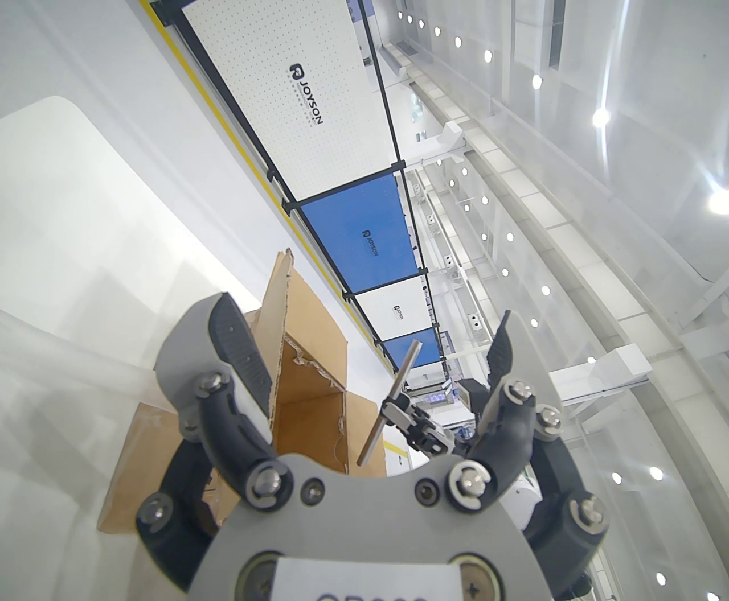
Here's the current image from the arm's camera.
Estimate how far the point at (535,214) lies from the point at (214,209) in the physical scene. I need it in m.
8.690
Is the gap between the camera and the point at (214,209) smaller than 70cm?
No
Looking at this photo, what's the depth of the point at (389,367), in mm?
5247
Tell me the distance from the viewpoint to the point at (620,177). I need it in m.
6.001
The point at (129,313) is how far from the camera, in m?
0.347
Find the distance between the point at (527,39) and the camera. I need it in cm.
680.1
